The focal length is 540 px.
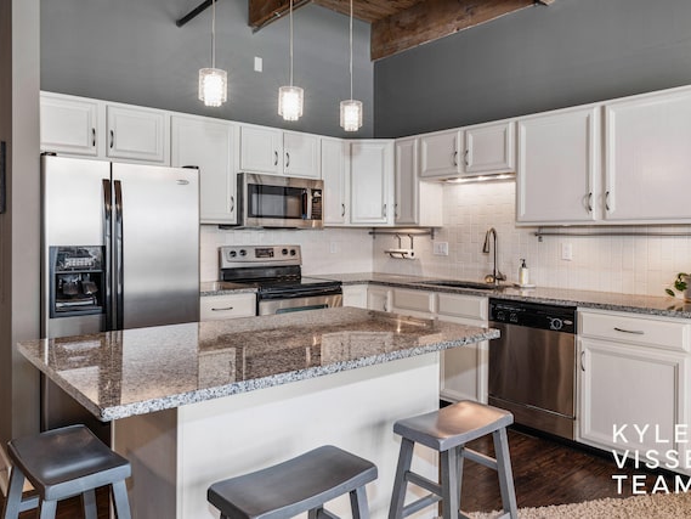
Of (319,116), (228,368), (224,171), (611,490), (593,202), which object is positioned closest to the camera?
(228,368)

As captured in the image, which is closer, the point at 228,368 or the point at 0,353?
the point at 228,368

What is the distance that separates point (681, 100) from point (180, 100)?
3.45 metres

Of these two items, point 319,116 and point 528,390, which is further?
point 319,116

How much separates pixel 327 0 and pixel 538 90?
2101 mm

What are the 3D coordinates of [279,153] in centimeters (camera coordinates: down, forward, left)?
(-85, 439, 53)

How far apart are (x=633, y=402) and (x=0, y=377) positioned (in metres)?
3.52

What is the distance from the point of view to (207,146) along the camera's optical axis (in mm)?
3999

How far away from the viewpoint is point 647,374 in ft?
9.46

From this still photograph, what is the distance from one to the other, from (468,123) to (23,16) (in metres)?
3.24

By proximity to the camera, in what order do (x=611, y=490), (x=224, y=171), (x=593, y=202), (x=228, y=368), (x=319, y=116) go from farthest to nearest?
(x=319, y=116) → (x=224, y=171) → (x=593, y=202) → (x=611, y=490) → (x=228, y=368)

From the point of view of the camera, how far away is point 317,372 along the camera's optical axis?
5.11ft

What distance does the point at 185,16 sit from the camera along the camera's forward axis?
13.9 ft

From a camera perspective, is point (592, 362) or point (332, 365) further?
point (592, 362)

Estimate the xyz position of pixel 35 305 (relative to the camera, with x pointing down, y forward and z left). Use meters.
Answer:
(0.23, 2.78, 1.56)

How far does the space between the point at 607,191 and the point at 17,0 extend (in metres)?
3.34

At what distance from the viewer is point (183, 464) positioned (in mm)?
1612

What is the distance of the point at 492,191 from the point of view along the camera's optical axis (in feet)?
14.2

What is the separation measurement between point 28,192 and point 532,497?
2.94m

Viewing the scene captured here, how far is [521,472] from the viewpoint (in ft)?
9.69

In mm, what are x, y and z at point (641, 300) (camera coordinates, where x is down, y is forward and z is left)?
(245, 3162, -1760)

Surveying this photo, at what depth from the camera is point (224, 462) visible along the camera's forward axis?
168cm

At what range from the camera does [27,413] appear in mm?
2761
